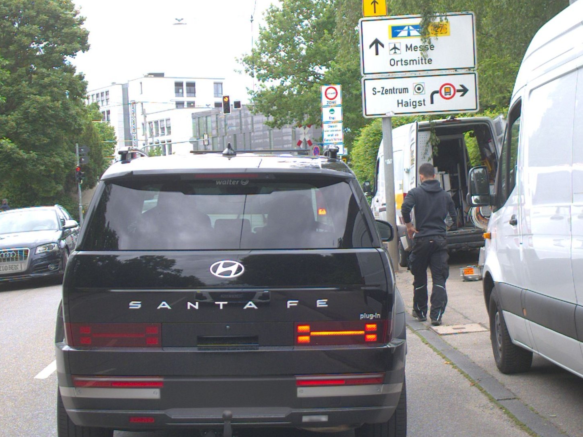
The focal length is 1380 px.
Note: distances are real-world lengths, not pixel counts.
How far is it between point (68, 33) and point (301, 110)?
1236 cm

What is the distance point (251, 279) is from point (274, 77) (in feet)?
187

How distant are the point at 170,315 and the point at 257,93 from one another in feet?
195

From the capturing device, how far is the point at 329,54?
6407 cm

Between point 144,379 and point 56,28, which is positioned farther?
point 56,28

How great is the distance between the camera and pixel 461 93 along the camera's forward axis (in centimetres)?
2392

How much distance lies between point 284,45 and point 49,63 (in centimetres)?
1078

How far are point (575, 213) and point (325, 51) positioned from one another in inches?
2246

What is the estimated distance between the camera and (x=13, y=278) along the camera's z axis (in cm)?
2381

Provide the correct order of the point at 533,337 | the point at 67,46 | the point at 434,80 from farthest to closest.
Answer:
1. the point at 67,46
2. the point at 434,80
3. the point at 533,337

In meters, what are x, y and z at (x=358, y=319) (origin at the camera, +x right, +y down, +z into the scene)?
(0.32, 0.49, 6.74)

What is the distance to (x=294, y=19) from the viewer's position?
62.7 metres

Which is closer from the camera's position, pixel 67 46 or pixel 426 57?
pixel 426 57

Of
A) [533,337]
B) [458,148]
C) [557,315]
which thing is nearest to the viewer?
[557,315]

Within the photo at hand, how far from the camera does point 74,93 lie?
6358 centimetres

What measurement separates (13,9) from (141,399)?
2154 inches

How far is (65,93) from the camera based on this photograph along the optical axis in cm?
5947

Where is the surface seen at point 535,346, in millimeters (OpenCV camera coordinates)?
(1726, 902, 9815)

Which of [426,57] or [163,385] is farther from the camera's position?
[426,57]

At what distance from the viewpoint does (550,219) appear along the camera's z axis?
347 inches

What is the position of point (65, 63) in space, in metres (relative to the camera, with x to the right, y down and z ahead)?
(-9.99, -6.82, 61.02)

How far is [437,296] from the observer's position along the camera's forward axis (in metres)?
15.3

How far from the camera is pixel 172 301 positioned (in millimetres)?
6631
